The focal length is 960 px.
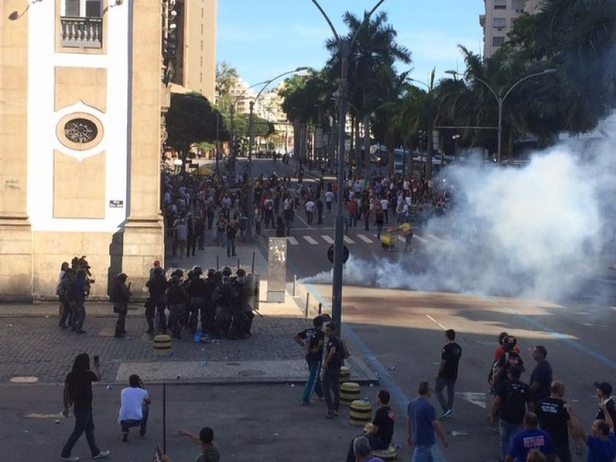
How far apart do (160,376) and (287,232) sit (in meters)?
25.1

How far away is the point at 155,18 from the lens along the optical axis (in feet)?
76.0

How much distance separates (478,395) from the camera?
15.1m

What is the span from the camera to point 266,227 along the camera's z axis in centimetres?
4406

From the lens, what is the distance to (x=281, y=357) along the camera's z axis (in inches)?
701

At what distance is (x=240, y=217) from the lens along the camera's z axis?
1566 inches

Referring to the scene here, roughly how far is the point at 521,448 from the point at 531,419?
29 cm

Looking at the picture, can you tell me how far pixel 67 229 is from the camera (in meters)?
23.2

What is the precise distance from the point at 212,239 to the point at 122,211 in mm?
15474

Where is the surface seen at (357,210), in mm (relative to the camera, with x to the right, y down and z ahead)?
(2360, -970, 45625)

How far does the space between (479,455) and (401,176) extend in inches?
2201

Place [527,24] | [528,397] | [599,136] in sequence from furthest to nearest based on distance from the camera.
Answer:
[527,24]
[599,136]
[528,397]

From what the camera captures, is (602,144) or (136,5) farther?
(602,144)

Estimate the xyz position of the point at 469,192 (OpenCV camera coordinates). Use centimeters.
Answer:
(508, -120, 3023)

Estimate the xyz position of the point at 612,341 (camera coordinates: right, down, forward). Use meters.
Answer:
(6.31, 2.29, 19.89)

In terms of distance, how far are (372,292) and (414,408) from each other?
1638cm

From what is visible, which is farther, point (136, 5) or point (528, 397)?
point (136, 5)

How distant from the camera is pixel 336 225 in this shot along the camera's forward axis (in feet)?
60.7

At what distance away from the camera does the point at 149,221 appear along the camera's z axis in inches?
913

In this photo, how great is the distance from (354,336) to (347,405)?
599 centimetres

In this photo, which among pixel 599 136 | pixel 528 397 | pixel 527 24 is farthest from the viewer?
pixel 527 24

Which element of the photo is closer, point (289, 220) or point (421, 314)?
point (421, 314)

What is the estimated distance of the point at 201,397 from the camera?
14.9 m
